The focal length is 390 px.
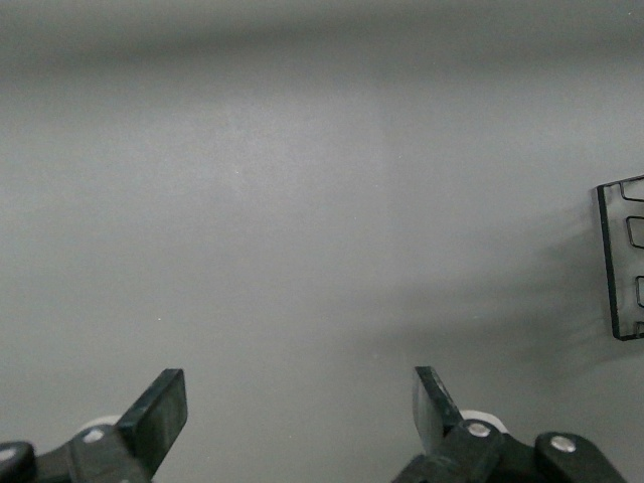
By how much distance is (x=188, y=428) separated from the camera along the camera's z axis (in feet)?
1.966

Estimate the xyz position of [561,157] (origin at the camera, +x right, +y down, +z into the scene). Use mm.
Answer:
(331, -124, 540)

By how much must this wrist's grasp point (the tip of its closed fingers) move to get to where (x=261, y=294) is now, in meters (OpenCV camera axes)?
(-0.084, 0.009, 0.410)

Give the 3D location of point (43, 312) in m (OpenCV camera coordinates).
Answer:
(-0.428, 0.101, 0.588)

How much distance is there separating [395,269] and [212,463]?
415 mm

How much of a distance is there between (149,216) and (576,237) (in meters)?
0.616

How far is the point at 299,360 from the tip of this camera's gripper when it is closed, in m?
0.434

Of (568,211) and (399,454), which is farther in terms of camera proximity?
(399,454)

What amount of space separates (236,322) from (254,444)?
0.637 ft

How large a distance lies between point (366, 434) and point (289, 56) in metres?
0.563

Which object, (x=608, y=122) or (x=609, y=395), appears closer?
(x=608, y=122)

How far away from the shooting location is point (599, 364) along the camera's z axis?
568 mm

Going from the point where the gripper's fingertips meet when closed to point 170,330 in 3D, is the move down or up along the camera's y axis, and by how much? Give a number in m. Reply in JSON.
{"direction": "down", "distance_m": 0.065}

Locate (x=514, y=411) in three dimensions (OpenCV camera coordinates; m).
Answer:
(0.284, 0.247, 0.579)

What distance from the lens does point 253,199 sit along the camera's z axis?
0.561 meters

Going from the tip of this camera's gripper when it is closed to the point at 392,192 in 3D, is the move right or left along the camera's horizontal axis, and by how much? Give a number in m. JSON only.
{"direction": "right", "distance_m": 0.106}

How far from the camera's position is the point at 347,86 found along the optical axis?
0.540 m

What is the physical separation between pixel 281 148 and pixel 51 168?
0.339 meters

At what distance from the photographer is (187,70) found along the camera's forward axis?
0.545 meters

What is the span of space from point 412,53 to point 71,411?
73.5cm

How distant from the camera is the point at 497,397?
57.8cm

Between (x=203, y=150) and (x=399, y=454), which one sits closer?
(x=203, y=150)

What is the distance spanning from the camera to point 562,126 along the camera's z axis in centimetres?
53.6

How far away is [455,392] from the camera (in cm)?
57.9

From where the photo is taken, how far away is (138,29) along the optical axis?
0.541 metres
